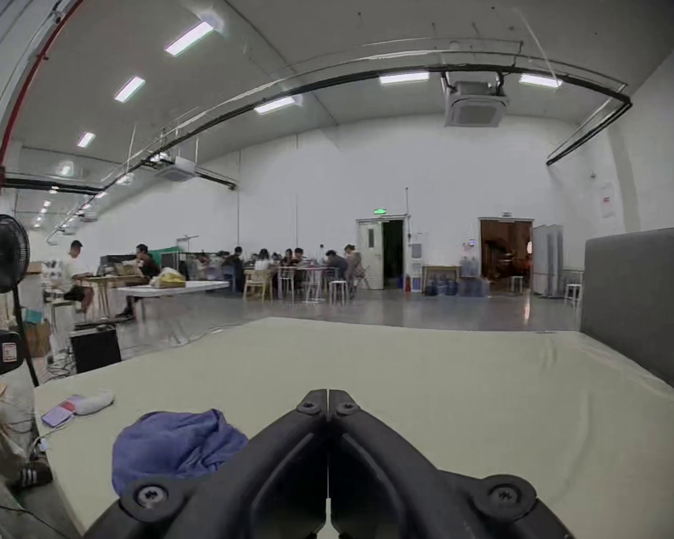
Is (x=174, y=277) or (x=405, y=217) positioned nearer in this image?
(x=174, y=277)

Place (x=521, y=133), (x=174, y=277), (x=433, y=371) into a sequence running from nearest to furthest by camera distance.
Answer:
(x=433, y=371) → (x=174, y=277) → (x=521, y=133)

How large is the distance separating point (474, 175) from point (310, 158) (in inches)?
201.30

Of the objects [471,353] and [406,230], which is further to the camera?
[406,230]

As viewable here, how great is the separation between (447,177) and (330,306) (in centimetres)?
487.0

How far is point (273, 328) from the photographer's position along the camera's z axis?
55.34 inches

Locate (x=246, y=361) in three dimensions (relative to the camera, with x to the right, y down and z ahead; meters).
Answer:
(-0.349, 0.354, 0.908)

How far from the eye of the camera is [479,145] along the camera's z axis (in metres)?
6.097

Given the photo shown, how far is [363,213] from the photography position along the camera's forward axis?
7.570 metres

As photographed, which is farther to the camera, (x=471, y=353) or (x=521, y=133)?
(x=521, y=133)

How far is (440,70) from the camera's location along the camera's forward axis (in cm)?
376.6

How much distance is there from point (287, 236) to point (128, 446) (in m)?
8.246

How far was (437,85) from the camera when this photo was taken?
5.232 metres

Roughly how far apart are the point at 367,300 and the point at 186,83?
6867 mm

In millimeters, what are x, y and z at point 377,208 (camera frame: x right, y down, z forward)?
(1206, -1832, 7420)

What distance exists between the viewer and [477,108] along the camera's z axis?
3778mm

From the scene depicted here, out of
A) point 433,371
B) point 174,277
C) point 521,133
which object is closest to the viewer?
point 433,371

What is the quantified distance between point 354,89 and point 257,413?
7.450m

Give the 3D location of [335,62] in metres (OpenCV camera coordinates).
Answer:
(0.011, -4.623, 4.504)

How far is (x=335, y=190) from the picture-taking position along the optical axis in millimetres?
7747

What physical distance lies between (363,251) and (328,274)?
1942mm

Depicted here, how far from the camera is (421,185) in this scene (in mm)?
6906

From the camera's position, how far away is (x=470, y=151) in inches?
245.02
